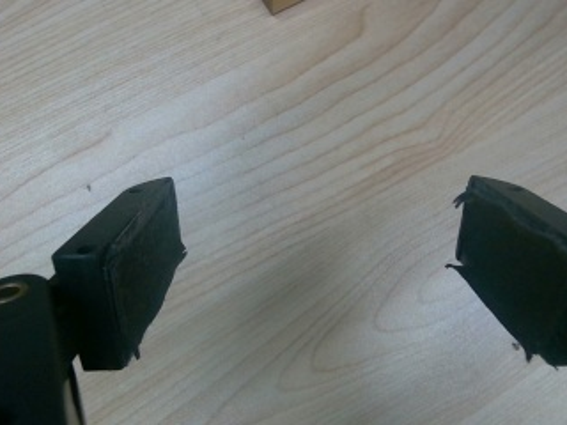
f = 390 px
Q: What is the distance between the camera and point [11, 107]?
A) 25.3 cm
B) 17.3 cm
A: B
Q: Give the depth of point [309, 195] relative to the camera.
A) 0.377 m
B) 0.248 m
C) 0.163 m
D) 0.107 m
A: C
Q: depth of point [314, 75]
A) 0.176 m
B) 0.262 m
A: A
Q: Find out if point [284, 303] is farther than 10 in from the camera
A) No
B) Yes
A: A
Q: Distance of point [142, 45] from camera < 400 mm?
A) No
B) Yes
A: B
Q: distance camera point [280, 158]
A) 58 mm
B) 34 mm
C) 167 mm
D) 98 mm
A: C
